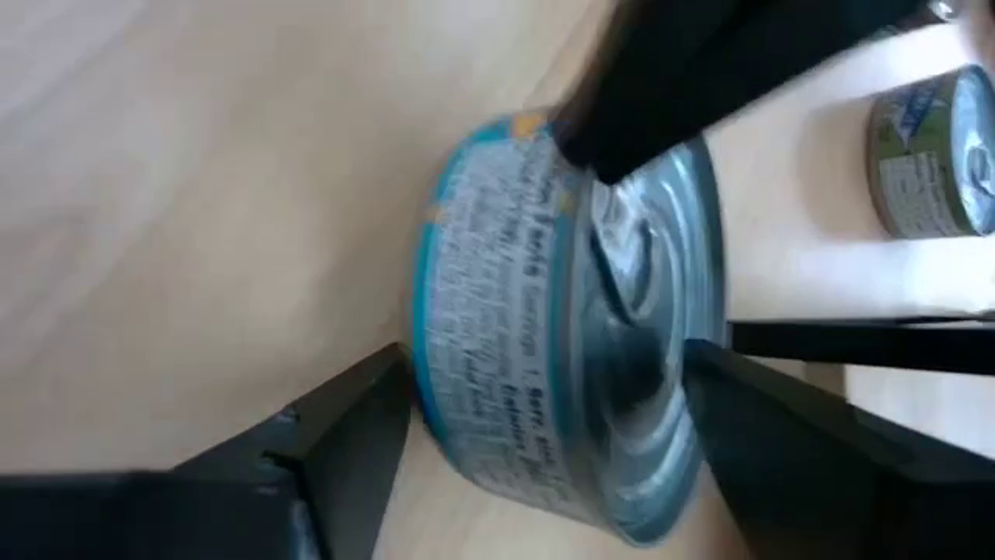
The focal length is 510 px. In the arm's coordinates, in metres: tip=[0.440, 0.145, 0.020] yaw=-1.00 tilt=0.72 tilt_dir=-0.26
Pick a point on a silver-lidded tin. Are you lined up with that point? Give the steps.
Silver-lidded tin: pixel (571, 279)
Spot straight below the gripper: (545, 364)
Offset right in the image ≈ -0.022 m (measured in the arm's xy plane; from this camera angle, the point appears right of the landing spot)
Offset up in the image ≈ 0.014 m
Image right, in the arm's axes = (cos(yaw), sin(yaw)) = (cos(-1.00), sin(-1.00)) = (0.540, -0.841)
Image up, in the arm's axes = (-sin(yaw), cos(yaw)) = (0.841, 0.540)
Move = offset right × image right + offset up × image up = -0.022 × (0.540, -0.841) + 0.014 × (0.841, 0.540) = (0.000, 0.026) m
Goal = tip + move = (0.440, 0.145) + (0.000, 0.026) = (0.440, 0.171) m
Length of the move = √(0.000² + 0.026²) = 0.026 m
Lined up (within 0.02 m)? 0.026 ≥ 0.02, so no
